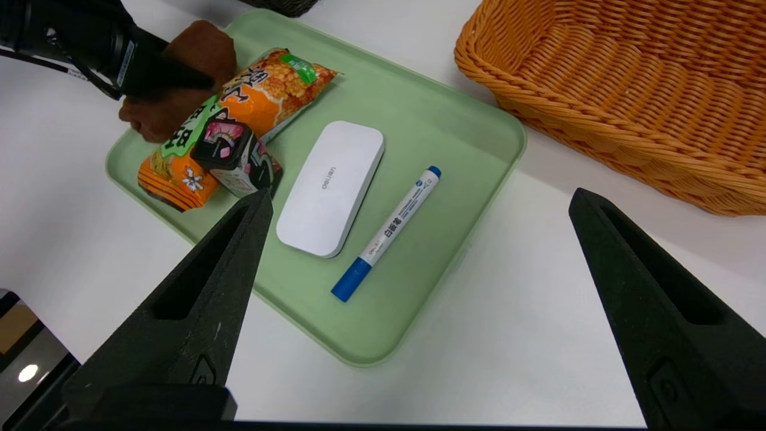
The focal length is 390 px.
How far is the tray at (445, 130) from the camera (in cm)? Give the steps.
Real size: about 27.8 cm
Opposite edges: (277, 309), (387, 61)
Size in pixels = sqrt((387 - 277)^2 + (309 - 61)^2) = 271 px
Depth = focal length * real size / size in pixels = 390 * 27.8 / 271 = 40.0 cm
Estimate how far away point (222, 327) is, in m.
0.08
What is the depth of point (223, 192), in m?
0.39
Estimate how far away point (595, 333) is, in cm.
29.8
